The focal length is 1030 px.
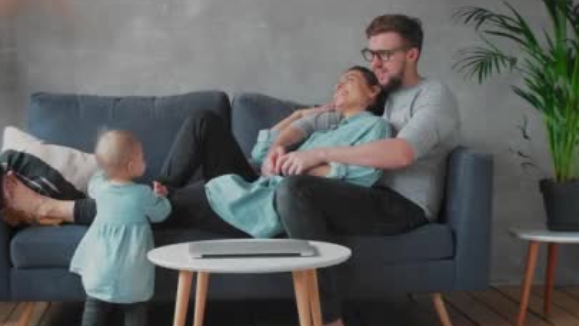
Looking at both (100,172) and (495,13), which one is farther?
(495,13)

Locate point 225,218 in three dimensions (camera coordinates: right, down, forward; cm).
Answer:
(-21, 18, 335)

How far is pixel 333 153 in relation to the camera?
3.41 metres

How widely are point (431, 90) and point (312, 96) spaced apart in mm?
882

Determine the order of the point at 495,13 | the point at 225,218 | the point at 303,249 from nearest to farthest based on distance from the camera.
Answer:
the point at 303,249
the point at 225,218
the point at 495,13

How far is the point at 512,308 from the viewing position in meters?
3.99

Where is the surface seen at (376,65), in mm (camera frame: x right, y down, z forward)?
(310, -349, 3672)

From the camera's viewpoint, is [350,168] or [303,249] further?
[350,168]

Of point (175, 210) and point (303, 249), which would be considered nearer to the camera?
point (303, 249)

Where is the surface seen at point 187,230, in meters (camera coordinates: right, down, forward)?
(-0.33, 0.22, 3.36)

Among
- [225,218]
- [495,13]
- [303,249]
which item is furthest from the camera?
[495,13]

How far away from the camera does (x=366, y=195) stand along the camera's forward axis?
3.36 meters

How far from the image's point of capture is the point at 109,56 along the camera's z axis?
4233mm

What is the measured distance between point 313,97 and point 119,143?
1374 millimetres

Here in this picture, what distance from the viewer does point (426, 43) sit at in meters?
4.38

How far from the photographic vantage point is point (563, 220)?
3.70 m

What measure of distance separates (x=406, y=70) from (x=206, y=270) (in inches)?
54.2

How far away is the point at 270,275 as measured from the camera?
3363mm

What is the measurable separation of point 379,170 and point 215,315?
87cm

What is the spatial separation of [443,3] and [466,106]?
1.47 feet

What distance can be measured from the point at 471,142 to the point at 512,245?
484mm

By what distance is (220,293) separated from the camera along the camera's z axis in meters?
3.38

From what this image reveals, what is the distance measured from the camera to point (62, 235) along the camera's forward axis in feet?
10.9
